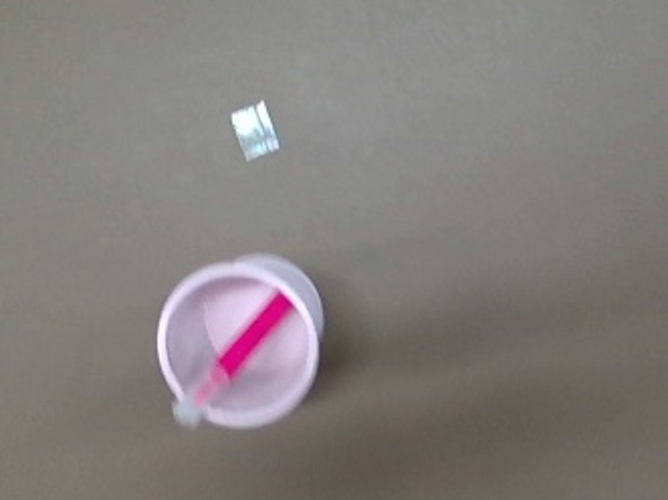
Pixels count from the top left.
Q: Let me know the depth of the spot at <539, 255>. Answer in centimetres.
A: Depth: 50.0 cm.
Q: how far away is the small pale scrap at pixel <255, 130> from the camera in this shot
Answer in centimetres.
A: I'd say 50.0 cm.
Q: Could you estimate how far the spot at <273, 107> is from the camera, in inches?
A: Around 19.6 in.
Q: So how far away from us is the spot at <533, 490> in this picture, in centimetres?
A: About 51.5 cm from the camera.
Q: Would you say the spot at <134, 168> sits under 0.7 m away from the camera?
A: yes
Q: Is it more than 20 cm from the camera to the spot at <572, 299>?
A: yes
